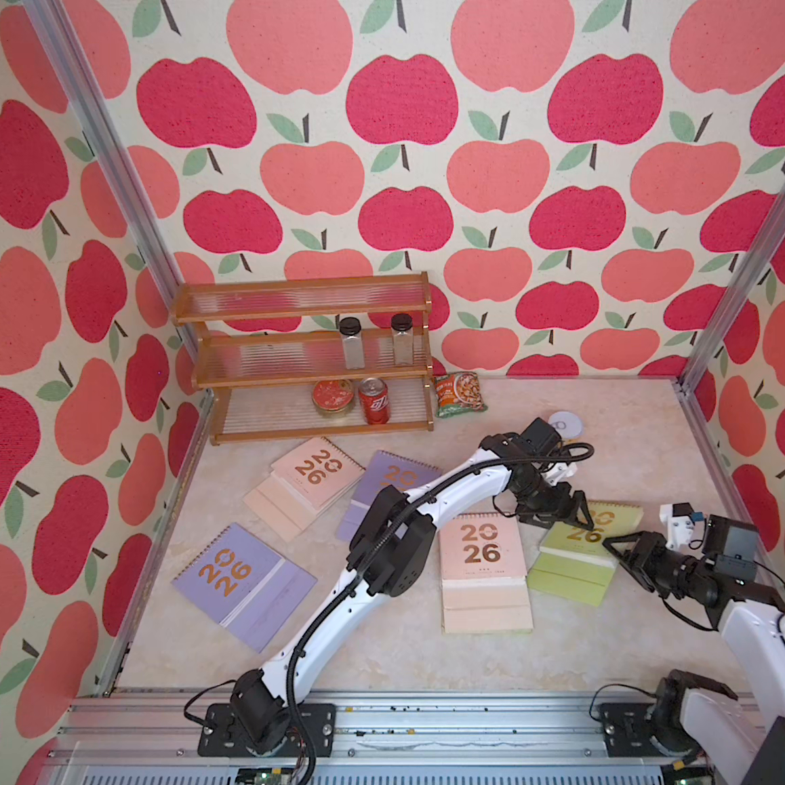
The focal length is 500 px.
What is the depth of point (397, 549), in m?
0.64
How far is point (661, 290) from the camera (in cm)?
108.1
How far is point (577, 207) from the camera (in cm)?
95.4
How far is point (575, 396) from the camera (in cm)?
120.0
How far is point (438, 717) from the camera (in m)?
0.78
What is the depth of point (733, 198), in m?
0.93
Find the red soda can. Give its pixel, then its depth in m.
(375, 396), 1.048 m
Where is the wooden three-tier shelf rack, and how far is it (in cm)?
(294, 358), 118.4 cm
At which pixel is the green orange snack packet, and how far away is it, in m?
(457, 392), 1.168 m
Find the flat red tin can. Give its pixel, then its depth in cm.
(330, 398), 113.0 cm
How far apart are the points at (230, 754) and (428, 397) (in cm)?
76.3
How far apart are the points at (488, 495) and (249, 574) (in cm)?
47.4
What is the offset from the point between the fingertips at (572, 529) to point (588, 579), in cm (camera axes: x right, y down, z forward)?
-0.2, 6.3, -9.9
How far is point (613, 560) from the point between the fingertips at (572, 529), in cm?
12.7
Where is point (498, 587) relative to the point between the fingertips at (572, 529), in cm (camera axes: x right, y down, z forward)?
-14.6, 9.1, -5.2
